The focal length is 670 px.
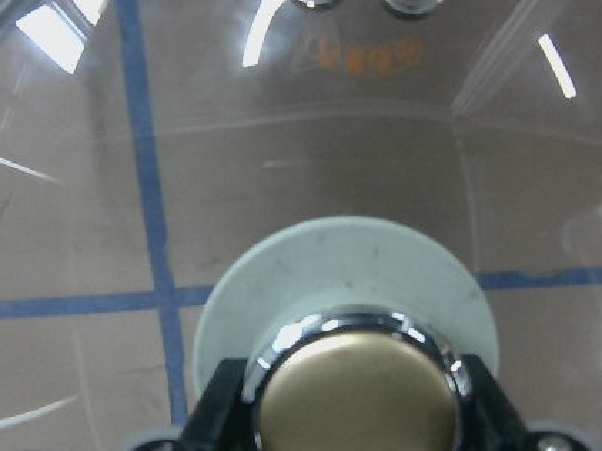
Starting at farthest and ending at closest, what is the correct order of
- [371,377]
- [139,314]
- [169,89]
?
[139,314] → [169,89] → [371,377]

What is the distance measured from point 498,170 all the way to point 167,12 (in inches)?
6.70

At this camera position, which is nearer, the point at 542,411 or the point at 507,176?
the point at 507,176

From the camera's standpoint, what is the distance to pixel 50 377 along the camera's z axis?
343 millimetres

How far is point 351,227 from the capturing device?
0.471 ft

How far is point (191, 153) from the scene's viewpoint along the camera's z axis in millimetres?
313

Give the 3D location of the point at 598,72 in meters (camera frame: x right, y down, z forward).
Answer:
(0.138, -0.071, 0.310)

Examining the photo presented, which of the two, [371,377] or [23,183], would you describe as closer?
[371,377]

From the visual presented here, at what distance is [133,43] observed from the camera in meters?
0.298

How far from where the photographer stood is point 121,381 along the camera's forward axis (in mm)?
346

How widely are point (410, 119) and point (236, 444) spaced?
21.4cm

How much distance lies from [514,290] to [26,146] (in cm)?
24.8

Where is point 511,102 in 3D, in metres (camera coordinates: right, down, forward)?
(0.098, -0.058, 0.313)

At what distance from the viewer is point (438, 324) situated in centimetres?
14.8

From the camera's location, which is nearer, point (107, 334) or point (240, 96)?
point (240, 96)

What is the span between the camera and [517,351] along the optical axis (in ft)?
1.154

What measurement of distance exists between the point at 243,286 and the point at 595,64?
237 millimetres

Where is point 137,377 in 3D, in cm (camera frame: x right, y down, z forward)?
(-8.5, 7.9, 34.6)

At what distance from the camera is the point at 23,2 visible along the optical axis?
185 mm

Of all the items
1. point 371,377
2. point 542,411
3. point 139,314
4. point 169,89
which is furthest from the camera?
point 542,411

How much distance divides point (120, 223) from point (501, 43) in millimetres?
197

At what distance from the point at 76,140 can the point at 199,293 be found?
0.093m

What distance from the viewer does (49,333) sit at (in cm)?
33.6
